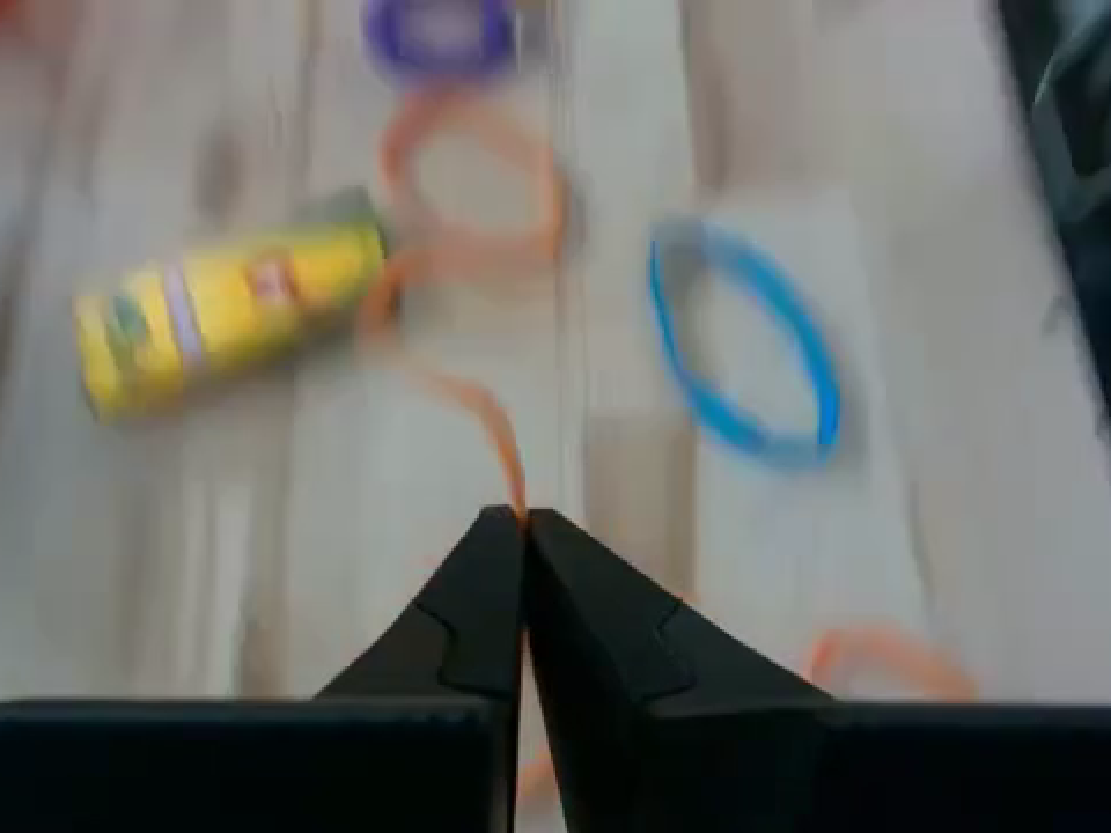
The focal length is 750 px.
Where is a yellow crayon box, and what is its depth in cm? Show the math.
Pixel: (214, 311)
Edges: (85, 366), (383, 235)
Size in pixels = sqrt((383 - 85)**2 + (366 - 235)**2) = 326 px
True size ~ 9.7 cm
Distance from the camera = focal length * true size / size in pixels = 750 * 9.7 / 326 = 22.3 cm
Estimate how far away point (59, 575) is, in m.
0.216
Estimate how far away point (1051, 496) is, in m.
0.188
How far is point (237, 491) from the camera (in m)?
0.217
